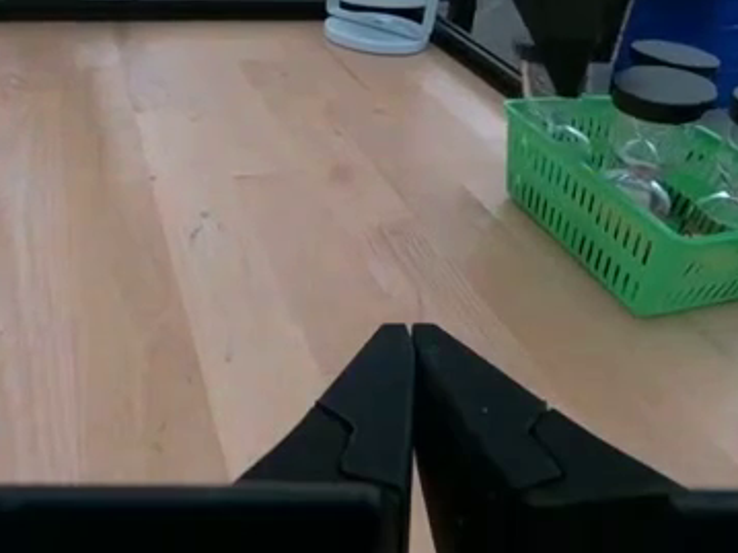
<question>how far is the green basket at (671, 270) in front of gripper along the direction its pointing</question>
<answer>183 mm</answer>
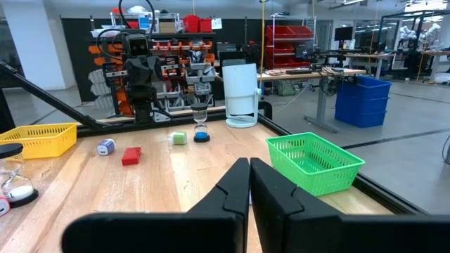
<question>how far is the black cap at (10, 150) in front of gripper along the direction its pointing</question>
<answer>228 mm</answer>
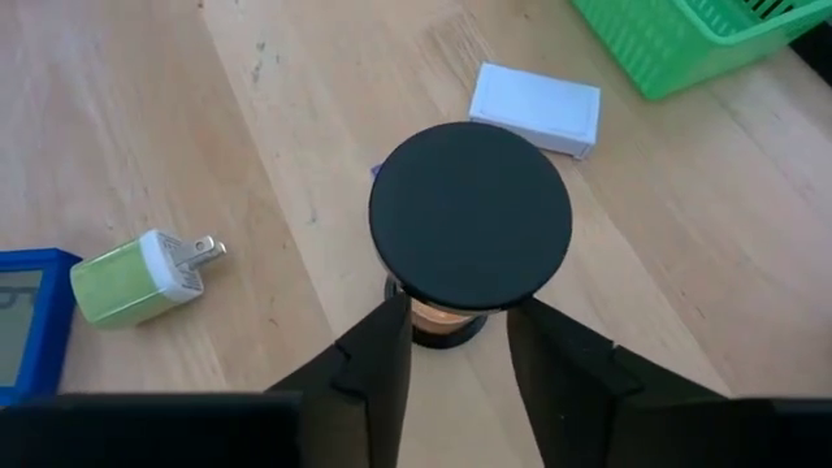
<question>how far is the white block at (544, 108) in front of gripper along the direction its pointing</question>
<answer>118 mm</answer>
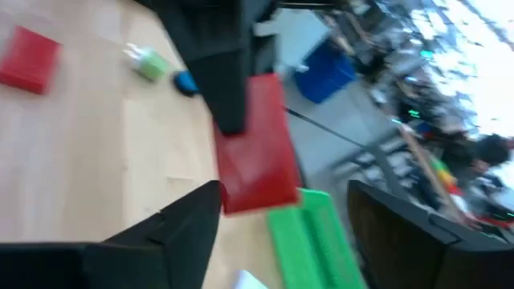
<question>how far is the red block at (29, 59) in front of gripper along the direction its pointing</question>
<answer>148 mm</answer>
